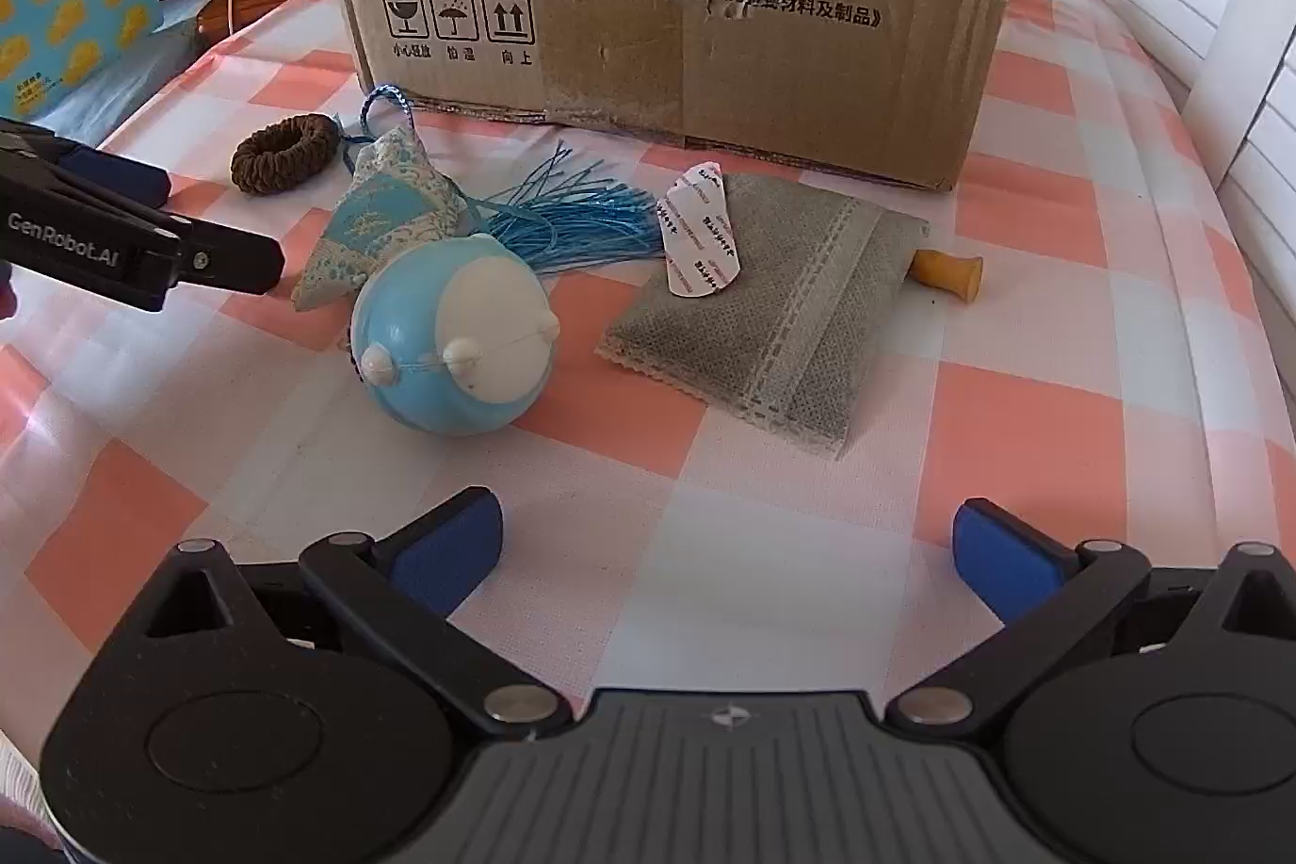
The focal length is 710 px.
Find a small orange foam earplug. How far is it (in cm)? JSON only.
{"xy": [933, 268], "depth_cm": 20.4}
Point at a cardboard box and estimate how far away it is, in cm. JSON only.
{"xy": [777, 46], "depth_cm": 21.1}
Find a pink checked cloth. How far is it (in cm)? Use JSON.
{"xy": [1101, 391], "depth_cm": 18.2}
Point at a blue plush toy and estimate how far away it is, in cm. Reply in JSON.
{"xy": [452, 327], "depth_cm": 13.6}
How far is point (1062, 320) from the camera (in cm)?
20.0
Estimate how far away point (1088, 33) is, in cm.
36.9
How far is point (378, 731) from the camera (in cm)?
5.0
